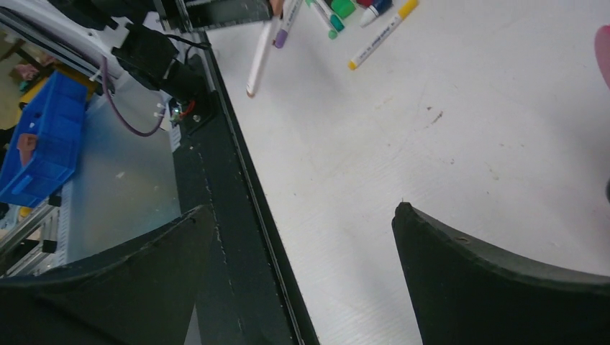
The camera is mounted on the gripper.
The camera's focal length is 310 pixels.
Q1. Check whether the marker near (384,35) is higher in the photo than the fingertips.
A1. yes

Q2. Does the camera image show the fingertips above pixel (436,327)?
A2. yes

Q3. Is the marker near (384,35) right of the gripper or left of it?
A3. right

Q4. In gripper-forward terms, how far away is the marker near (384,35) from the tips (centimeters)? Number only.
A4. 32.9

